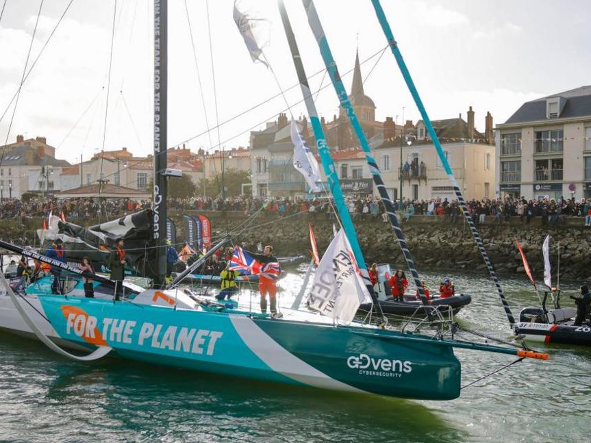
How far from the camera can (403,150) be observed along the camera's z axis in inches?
2459

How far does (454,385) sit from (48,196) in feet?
195

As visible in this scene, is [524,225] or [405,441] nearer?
[405,441]

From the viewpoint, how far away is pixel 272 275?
1413 cm

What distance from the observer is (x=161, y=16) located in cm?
1496

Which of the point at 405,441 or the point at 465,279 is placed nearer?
the point at 405,441

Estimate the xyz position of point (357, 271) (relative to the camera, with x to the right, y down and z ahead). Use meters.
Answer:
(1.18, 0.96, 12.20)

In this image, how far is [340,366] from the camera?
478 inches

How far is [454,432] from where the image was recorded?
11.5 metres

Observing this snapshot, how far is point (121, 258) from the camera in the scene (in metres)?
15.4

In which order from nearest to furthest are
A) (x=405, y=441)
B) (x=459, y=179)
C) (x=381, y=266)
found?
(x=405, y=441), (x=381, y=266), (x=459, y=179)

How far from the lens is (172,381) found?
14.0 meters

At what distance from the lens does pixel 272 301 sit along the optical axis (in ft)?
44.8

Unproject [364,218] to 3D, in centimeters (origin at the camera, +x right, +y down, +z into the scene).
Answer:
(500, -25, 4600)

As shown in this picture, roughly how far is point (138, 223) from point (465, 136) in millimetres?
52129

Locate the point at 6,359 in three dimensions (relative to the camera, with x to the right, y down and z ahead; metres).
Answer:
(-7.37, 3.51, 15.90)

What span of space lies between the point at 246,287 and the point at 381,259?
1427cm

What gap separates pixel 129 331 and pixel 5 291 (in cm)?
574

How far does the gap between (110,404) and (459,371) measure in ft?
22.6

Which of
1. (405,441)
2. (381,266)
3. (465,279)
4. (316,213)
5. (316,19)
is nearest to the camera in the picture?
(405,441)

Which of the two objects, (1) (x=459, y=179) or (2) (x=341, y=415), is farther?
(1) (x=459, y=179)

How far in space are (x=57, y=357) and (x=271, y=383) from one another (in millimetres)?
6081

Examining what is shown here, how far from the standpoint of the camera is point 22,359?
15.8 m
